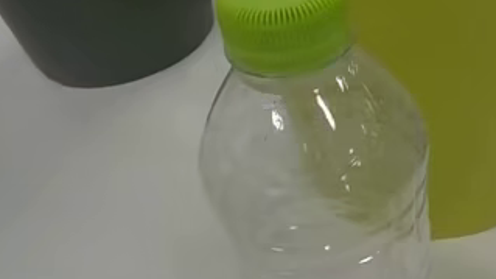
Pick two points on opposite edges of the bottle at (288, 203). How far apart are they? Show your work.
True span ≈ 5.8 cm
Opposite edges: (214, 206), (424, 200)
Span in pixels = sqrt((424 - 214)^2 + (206 - 200)^2) = 210 px
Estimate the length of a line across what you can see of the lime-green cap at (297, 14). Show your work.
True span ≈ 2.8 cm
Opposite edges: (219, 20), (346, 11)
Span in pixels = sqrt((346 - 219)^2 + (20 - 11)^2) = 127 px
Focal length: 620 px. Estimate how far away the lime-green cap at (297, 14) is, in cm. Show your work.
Distance from the camera = focal length * true span / span in pixels = 620 * 2.8 / 127 = 13.7 cm
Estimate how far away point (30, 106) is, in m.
0.472
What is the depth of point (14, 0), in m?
0.428
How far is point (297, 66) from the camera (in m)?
0.137
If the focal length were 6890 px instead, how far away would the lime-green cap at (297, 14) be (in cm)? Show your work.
Distance from the camera = focal length * true span / span in pixels = 6890 * 2.8 / 127 = 151.9 cm
